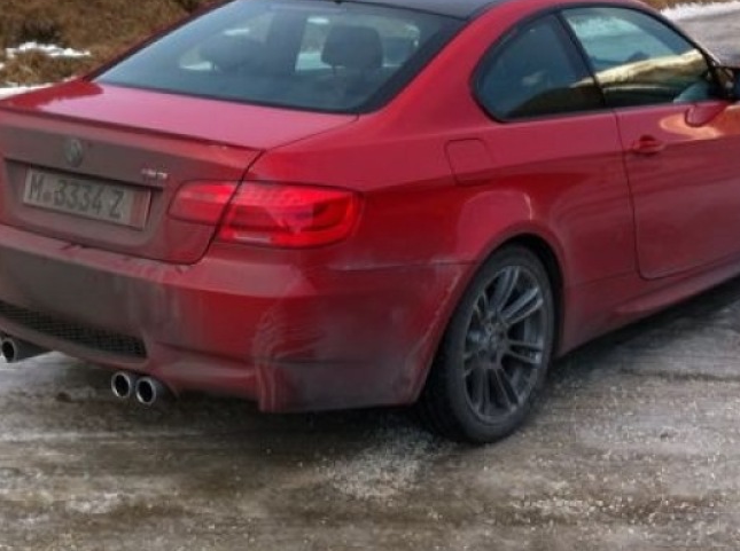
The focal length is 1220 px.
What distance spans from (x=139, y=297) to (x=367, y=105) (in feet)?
3.07

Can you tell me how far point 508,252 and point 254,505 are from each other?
116cm

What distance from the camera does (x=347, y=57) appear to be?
13.7 ft

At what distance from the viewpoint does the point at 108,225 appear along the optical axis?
371 cm

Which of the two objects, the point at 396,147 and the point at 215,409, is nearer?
the point at 396,147

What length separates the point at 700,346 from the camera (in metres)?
5.24

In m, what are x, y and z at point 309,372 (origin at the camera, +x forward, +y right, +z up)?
(3.58, -0.18, -0.28)

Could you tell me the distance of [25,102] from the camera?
4.18m

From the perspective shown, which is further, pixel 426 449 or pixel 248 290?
pixel 426 449

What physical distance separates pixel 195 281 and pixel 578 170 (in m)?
1.51

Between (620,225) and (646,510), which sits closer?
(646,510)

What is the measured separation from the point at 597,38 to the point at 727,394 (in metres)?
1.45

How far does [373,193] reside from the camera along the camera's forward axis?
3581 mm

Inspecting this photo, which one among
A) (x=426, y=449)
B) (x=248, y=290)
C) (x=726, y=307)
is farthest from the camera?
(x=726, y=307)

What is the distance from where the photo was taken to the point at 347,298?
140 inches

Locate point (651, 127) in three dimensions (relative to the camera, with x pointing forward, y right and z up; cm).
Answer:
(472, 109, 58)

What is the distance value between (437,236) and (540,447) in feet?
3.00

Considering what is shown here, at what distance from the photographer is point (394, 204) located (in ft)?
11.9

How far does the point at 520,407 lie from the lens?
4.28 m

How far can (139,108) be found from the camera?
3.94 m

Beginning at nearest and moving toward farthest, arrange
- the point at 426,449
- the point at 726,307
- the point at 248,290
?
the point at 248,290 < the point at 426,449 < the point at 726,307

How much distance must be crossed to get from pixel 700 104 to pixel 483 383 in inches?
69.0

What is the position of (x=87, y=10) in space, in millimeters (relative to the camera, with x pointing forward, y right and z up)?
(16740, -3946, 3701)
